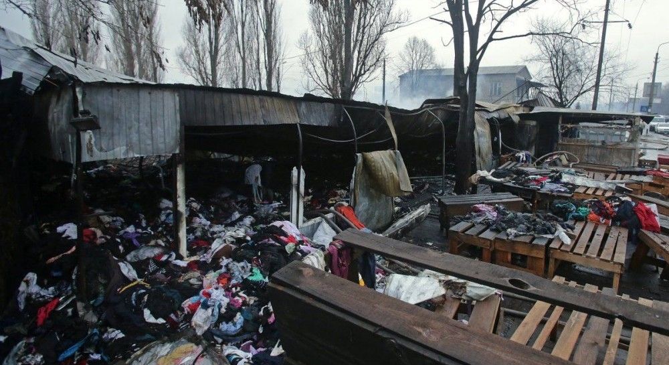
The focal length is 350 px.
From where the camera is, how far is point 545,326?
2723 mm

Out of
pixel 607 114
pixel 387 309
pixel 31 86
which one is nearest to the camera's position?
pixel 387 309

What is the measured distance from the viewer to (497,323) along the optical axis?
203cm

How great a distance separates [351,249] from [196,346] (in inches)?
95.3

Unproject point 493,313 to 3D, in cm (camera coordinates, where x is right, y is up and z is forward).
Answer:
(82, -68, 180)

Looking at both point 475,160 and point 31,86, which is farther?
point 475,160

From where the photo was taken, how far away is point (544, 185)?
24.4 ft

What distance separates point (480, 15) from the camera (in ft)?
29.7

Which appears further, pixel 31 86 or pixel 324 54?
pixel 324 54

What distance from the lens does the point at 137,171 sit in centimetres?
1030

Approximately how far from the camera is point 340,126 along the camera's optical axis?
6.81 metres

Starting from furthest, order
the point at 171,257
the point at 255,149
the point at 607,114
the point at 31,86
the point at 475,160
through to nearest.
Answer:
the point at 607,114, the point at 475,160, the point at 255,149, the point at 171,257, the point at 31,86

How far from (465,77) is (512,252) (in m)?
5.82

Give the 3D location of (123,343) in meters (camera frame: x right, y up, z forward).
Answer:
(-2.13, -1.62, 3.53)

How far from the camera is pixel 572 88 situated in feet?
86.2

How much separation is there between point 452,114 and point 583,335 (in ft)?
28.3

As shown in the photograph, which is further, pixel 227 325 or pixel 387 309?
pixel 227 325

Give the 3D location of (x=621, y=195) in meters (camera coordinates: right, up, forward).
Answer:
(5.78, -0.27, 7.03)

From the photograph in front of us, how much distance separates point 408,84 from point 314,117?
37.8 metres

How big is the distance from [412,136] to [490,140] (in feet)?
13.0

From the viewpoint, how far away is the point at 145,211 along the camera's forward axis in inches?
251

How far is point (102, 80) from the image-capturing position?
403cm

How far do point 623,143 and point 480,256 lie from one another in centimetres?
1019
